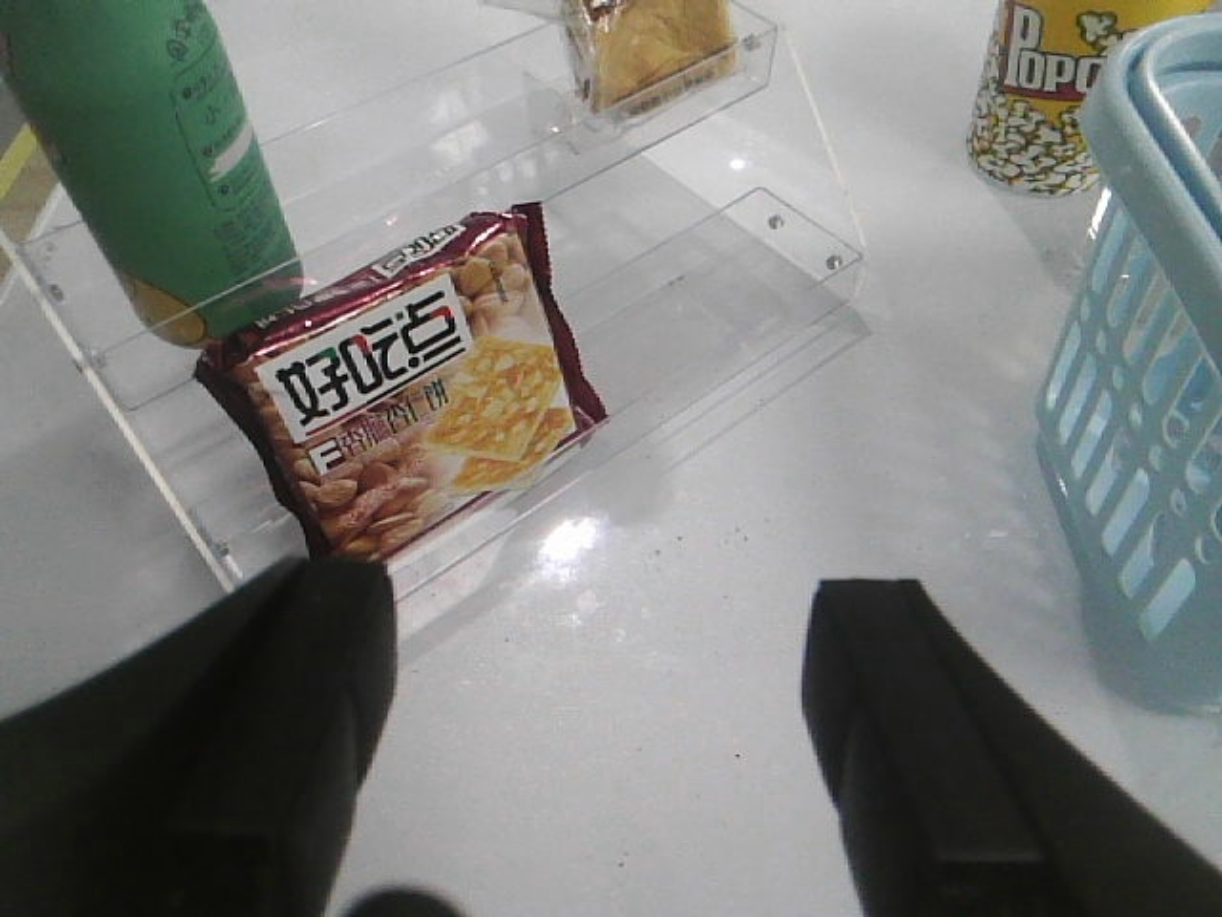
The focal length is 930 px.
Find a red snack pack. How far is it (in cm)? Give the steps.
Position in the image: (417, 390)
Endpoints: (268, 467), (559, 316)
Size in pixels = √((559 − 268)² + (467 − 316)²) = 328 px
Actual size ≈ 13.3 cm
Depth = focal length × actual size ÷ size in pixels = 930 × 13.3 ÷ 328 = 37.7 cm
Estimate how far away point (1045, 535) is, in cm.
42.5
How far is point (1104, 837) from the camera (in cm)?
7.0
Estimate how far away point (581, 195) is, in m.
0.580
